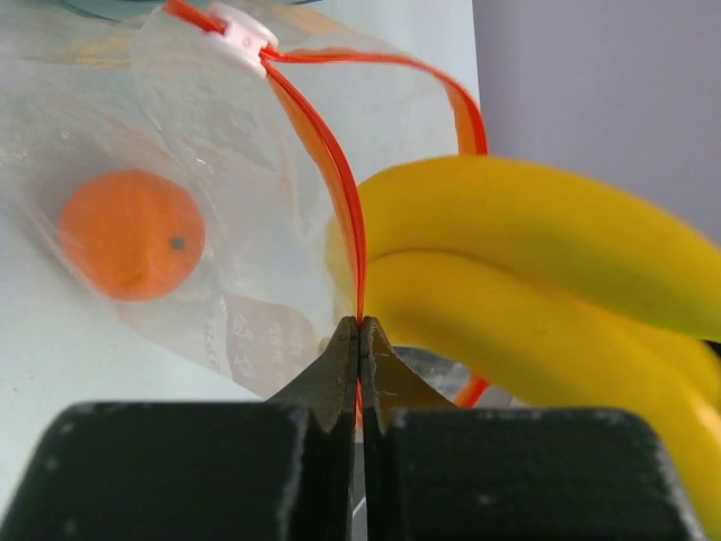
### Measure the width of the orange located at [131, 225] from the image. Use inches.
~3.4 in.

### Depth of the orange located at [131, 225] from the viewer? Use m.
~0.286 m.

